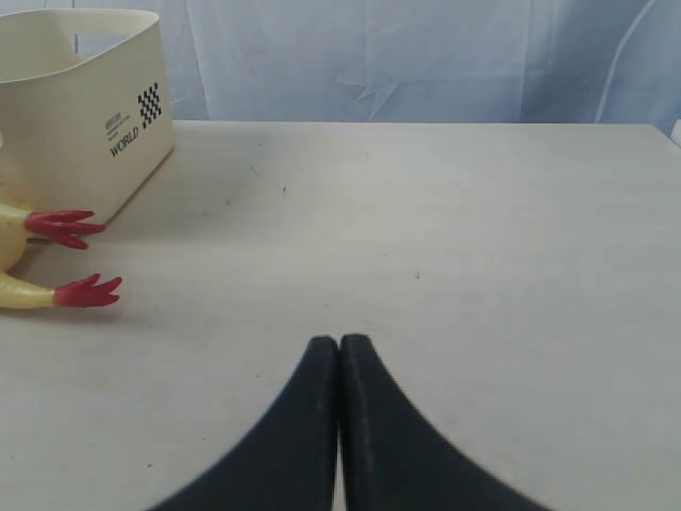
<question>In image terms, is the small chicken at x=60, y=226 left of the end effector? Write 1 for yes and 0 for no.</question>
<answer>1</answer>
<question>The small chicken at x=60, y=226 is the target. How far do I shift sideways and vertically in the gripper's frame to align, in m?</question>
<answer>Left by 0.187 meters and down by 0.047 meters.</answer>
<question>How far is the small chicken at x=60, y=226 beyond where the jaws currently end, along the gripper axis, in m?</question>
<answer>0.237 meters.</answer>
